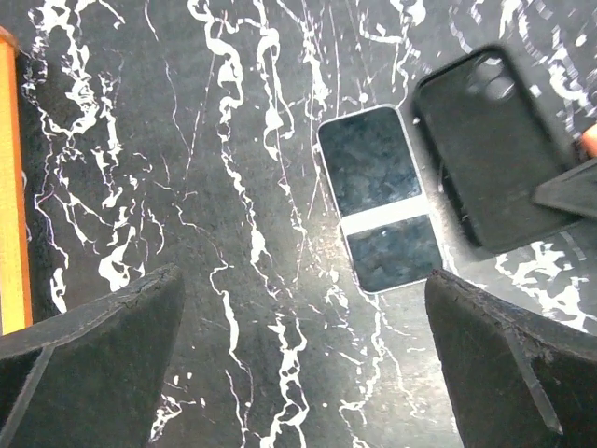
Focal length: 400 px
At what distance from the camera does point column 1, row 105 appear (meters)? Answer in JSON.
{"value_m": 0.353}
is point column 104, row 397 more distant from the lens than the phone at pixel column 379, row 198
Answer in JSON.
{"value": false}
Which is further off, point column 26, row 355 or point column 196, row 329? Answer in JSON.
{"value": "point column 196, row 329"}
What's the camera's distance to point column 439, row 102 (meters)? Answer in JSON.
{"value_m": 0.332}
How far away from the viewer does point column 117, row 131 sit (meters)? Answer in JSON.
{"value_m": 0.365}
What's the depth to point column 521, row 214 (meters)? Answer in JSON.
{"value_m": 0.309}
